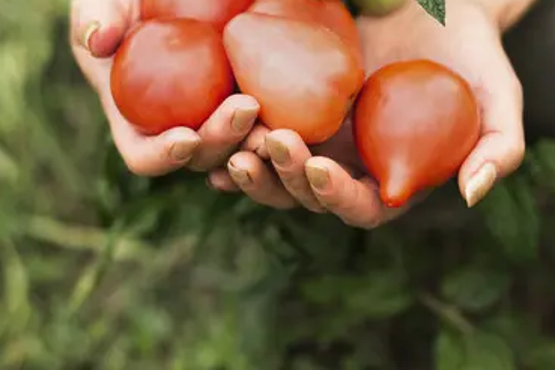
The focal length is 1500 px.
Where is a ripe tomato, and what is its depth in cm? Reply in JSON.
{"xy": [294, 72], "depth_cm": 68.2}
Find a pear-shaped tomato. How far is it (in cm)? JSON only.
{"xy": [414, 127], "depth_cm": 68.1}
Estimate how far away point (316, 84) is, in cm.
67.9
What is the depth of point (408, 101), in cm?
68.6
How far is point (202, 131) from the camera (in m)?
0.684
